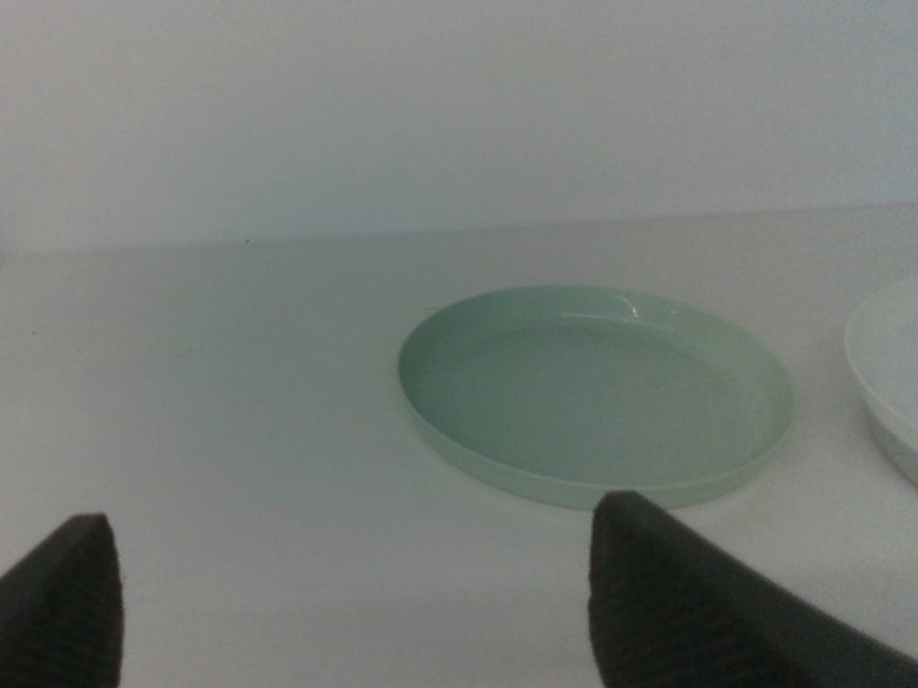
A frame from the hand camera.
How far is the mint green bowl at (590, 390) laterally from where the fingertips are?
right 0.126m

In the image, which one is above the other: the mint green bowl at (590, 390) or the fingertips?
the mint green bowl at (590, 390)

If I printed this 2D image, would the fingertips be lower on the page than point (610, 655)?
no

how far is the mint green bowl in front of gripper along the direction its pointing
0.295m

